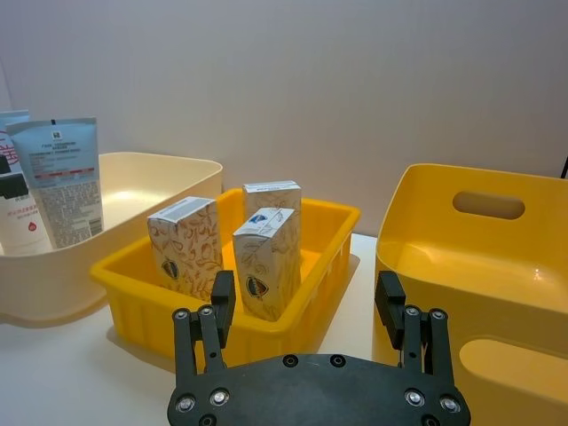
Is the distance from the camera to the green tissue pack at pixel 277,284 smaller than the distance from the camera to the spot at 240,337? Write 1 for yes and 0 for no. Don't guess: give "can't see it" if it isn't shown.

can't see it

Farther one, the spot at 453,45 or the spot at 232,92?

The spot at 232,92 lies farther out.

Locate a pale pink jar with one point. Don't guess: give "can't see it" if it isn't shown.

can't see it

